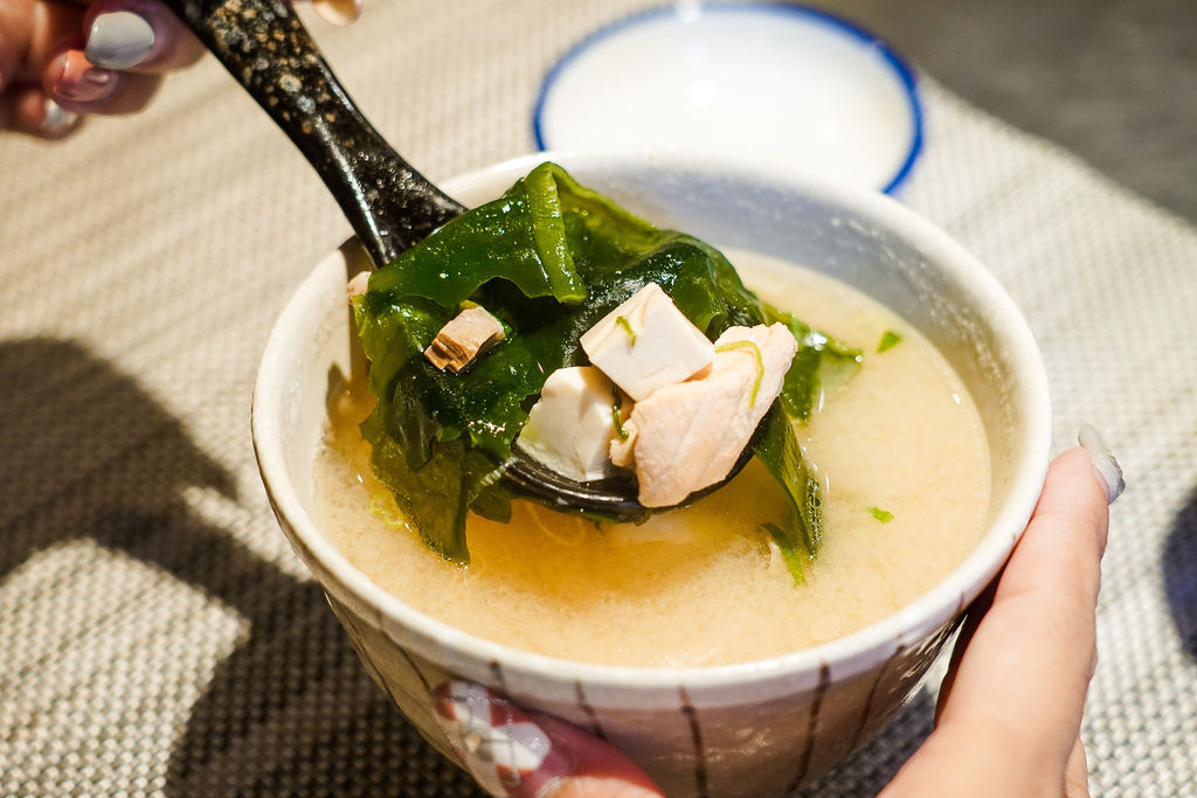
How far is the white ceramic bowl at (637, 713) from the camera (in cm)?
29.3
